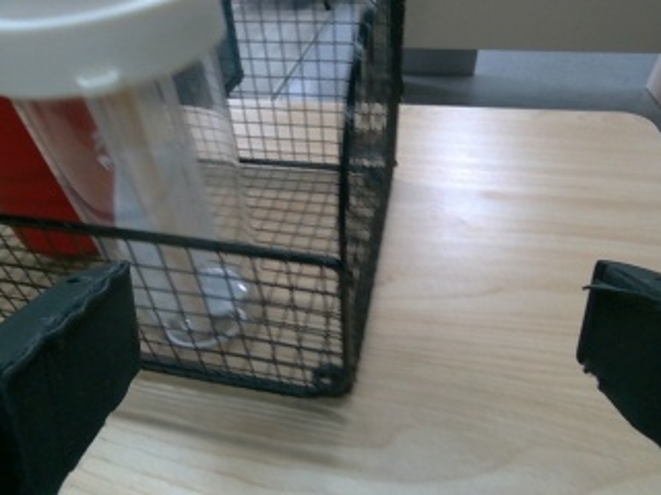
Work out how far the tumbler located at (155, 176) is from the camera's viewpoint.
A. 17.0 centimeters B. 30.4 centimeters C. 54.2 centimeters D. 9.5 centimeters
A
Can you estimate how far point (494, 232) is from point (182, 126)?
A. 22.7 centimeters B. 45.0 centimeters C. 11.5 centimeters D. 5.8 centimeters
A
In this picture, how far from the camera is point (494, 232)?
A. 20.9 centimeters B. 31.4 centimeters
B
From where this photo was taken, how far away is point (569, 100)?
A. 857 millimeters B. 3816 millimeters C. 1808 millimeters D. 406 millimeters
C
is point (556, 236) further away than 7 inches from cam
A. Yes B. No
A
